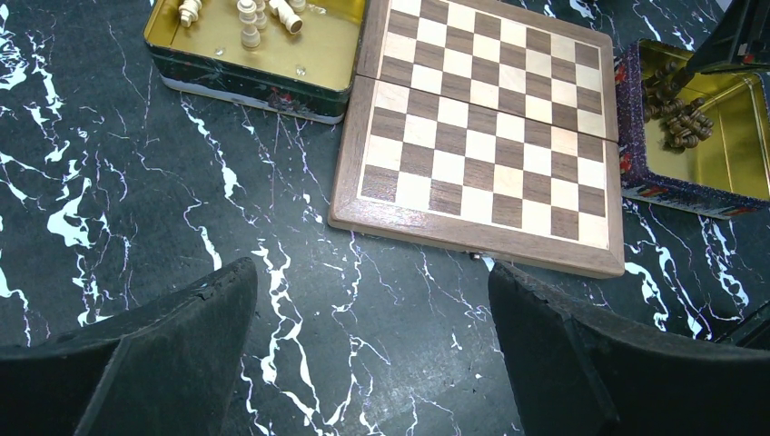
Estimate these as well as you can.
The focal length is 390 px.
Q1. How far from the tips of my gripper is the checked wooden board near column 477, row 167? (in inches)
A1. about 9.9 in

